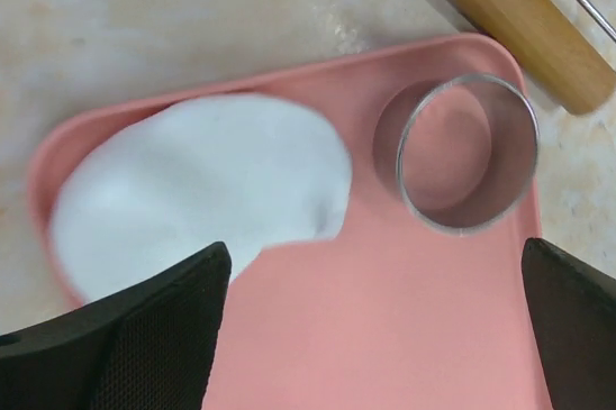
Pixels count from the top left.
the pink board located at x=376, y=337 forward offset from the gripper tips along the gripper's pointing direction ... 0.024 metres
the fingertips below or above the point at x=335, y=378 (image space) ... above
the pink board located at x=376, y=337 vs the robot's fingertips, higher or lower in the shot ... lower
